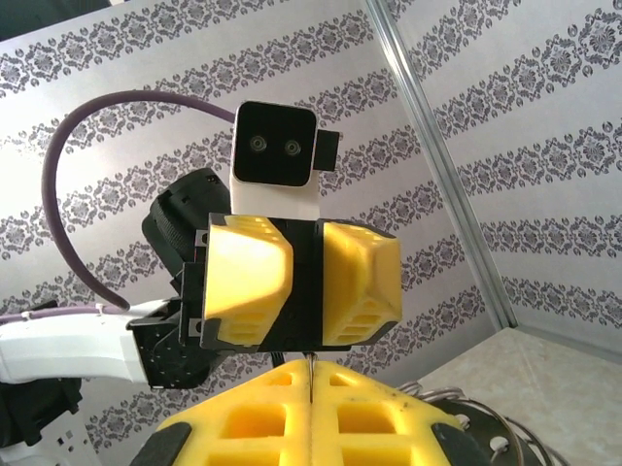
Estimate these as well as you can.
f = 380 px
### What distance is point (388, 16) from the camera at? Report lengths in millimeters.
817

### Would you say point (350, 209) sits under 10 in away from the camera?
no

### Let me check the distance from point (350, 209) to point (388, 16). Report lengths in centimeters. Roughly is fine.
42

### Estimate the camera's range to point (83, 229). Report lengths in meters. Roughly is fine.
0.72

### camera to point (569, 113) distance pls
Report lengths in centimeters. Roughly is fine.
55

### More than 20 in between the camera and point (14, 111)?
yes

